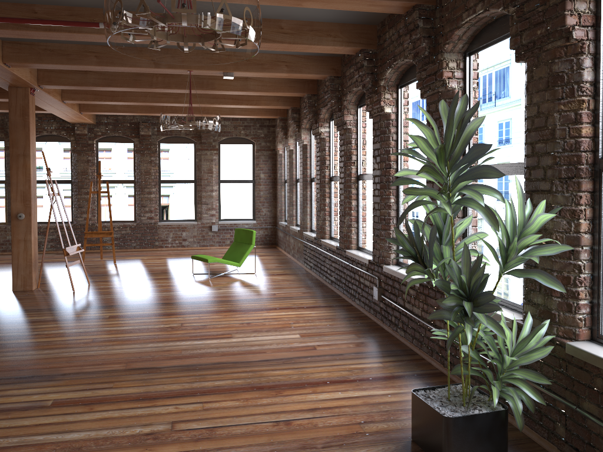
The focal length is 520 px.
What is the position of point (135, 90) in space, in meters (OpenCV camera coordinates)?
(-2.65, -1.79, 8.35)

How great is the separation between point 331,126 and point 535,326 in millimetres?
5854

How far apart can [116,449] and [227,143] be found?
10740 mm

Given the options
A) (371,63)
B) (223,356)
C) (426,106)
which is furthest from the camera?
(371,63)

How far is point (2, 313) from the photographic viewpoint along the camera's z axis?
6535 millimetres

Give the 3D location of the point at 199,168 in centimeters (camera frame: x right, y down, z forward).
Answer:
(-258, -86, 1318)

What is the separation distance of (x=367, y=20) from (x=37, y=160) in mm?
9879

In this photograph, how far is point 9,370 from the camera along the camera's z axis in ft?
14.8

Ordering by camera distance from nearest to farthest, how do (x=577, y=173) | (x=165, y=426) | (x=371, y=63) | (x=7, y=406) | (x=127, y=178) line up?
1. (x=577, y=173)
2. (x=165, y=426)
3. (x=7, y=406)
4. (x=371, y=63)
5. (x=127, y=178)

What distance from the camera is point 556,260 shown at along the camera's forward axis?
10.1 feet

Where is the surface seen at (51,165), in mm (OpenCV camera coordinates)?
(-6045, -877, 12615)

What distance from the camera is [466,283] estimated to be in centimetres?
281

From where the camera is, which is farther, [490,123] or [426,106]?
[426,106]

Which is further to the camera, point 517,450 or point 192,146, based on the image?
point 192,146

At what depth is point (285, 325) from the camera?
19.5 ft

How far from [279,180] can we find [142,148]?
3.46m

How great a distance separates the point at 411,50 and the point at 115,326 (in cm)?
433

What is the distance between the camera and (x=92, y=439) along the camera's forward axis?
10.7 ft

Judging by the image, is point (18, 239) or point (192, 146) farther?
point (192, 146)

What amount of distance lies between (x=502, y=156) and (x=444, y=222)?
2.94 feet

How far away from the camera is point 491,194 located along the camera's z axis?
2795 mm

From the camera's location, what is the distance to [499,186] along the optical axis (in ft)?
12.9

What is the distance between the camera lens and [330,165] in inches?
343
